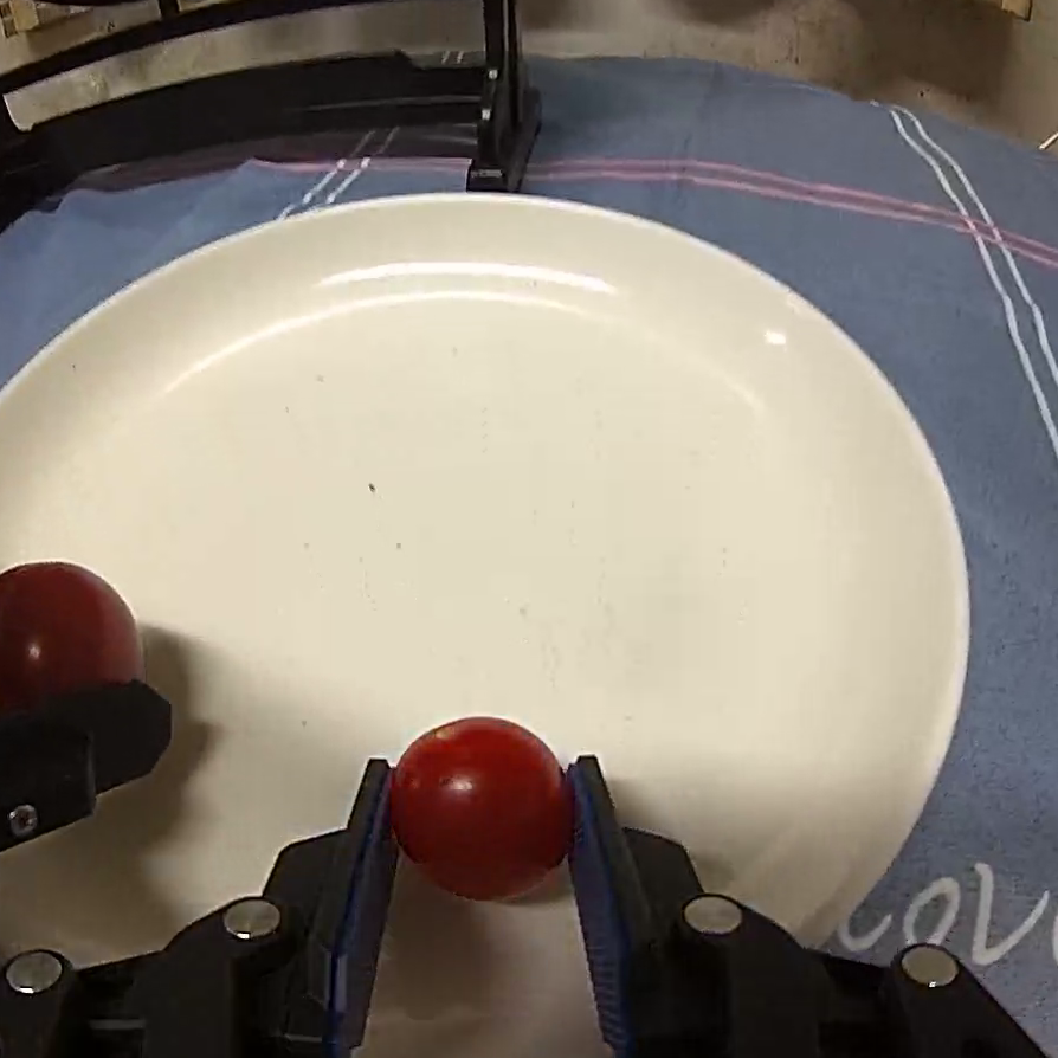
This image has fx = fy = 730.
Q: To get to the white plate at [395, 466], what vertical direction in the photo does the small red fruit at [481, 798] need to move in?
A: Up.
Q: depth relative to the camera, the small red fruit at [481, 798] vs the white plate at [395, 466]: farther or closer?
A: Closer.
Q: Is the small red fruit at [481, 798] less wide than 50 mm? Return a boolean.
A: True
